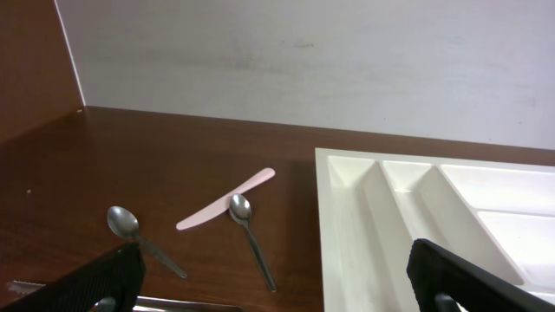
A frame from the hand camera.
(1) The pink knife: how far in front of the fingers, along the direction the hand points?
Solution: 229 millimetres
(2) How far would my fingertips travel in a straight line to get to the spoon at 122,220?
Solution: 289 millimetres
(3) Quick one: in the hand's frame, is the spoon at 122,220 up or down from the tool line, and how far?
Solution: Down by 134 millimetres
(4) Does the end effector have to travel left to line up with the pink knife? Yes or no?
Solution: Yes
